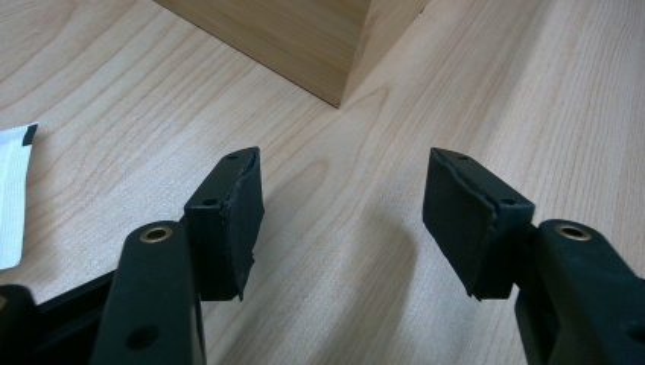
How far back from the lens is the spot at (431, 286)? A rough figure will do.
Around 10 centimetres.

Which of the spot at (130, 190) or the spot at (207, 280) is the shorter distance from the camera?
The spot at (207, 280).

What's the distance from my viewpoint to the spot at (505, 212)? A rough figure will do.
Around 6 centimetres.

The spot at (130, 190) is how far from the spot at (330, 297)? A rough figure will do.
Around 7 centimetres.

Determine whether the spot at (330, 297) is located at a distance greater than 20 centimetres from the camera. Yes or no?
No.

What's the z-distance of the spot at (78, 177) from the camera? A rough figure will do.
Around 10 centimetres.

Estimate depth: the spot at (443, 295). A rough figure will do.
Around 10 centimetres.

